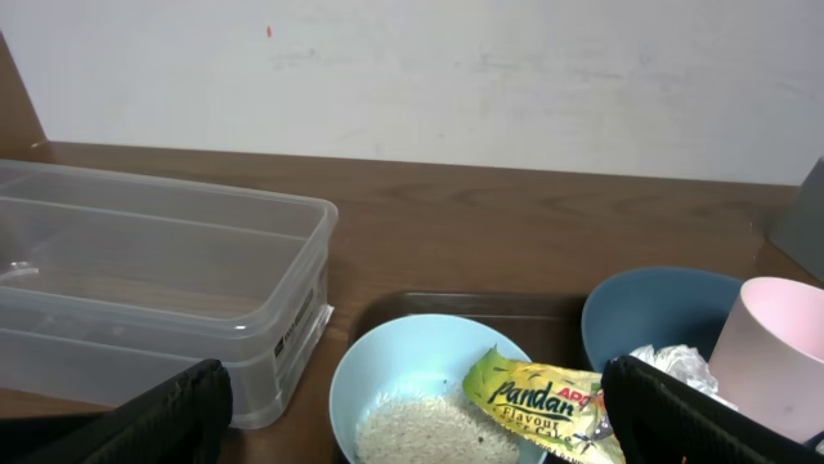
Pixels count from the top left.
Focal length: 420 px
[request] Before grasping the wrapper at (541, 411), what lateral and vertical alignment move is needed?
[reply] It needs 0.063 m right and 0.098 m down.
